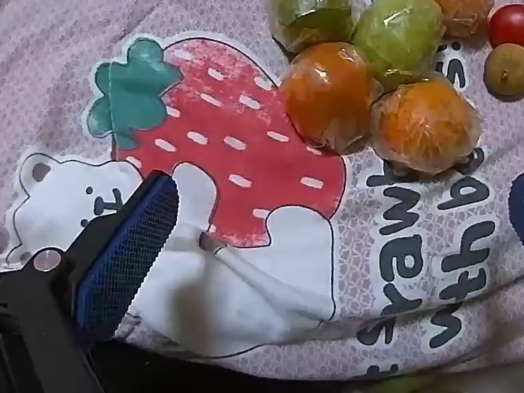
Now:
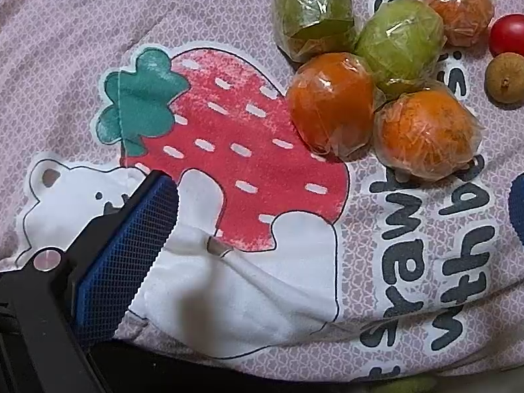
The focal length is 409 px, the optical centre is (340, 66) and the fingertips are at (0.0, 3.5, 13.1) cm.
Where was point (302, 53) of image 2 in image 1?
[297, 43]
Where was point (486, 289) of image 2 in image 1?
[485, 285]
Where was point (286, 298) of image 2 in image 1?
[280, 296]
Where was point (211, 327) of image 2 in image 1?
[204, 325]
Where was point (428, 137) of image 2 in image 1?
[426, 129]
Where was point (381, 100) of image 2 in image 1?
[378, 91]
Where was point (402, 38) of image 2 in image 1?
[400, 27]
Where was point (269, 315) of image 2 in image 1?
[263, 314]
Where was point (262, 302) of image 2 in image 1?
[256, 300]
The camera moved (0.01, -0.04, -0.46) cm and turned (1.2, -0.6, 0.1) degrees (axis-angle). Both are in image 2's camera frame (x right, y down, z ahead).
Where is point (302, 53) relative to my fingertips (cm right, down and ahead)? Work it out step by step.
Match in image 1: (297, 43)
Lens distortion: small
With the camera's turn undone = (297, 43) rotated by (-1.2, 0.6, -0.1) degrees = (301, 52)
Shift in x = 301 - 302 = -1 px, too small to triangulate
Estimated depth ~ 18.2 cm
Right of the camera = (x - centre x) * depth / focal length = (302 - 340) * 18.2 / 409 = -1.7 cm
Down from the camera = (y - centre y) * depth / focal length = (53 - 66) * 18.2 / 409 = -0.6 cm
Offset = (right, down, depth) - fingertips = (-1.7, -0.6, 18.2) - (0.0, 3.5, 13.1) = (-1.7, -4.1, 5.1) cm
Would the fingertips close on that exact spot? no
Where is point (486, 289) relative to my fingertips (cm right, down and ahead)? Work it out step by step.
Match in image 1: (485, 285)
Lens distortion: too large to triangulate
Estimated depth ~ 14.4 cm
Right of the camera ~ 6.1 cm
Down from the camera ~ 9.3 cm
Offset = (right, down, depth) - fingertips = (6.1, 9.3, 14.4) - (0.0, 3.5, 13.1) = (6.1, 5.8, 1.3) cm
Would the fingertips close on that exact spot? no
